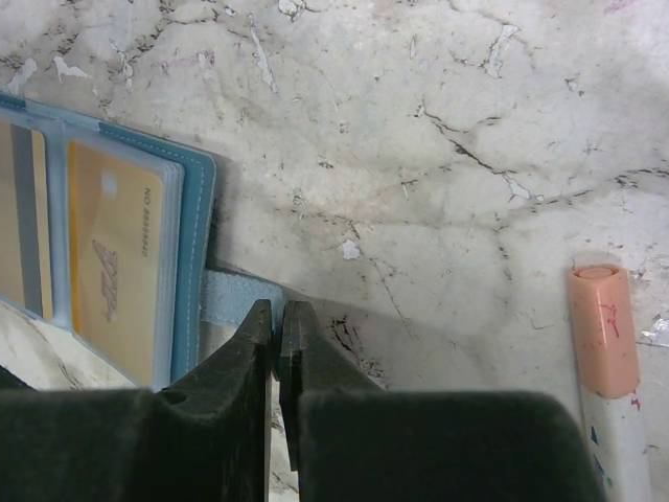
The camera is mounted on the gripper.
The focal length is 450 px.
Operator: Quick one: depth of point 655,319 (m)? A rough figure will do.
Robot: Depth: 0.11 m.
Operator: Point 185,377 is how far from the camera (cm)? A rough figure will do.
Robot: Somewhere near 8 cm.
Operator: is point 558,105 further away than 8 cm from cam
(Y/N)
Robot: Y
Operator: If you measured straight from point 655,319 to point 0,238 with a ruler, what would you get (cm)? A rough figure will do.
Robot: I'd say 24 cm.
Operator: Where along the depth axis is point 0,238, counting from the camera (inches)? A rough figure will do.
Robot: About 8 in from the camera.
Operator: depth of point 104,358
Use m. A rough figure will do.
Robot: Looks like 0.18 m.
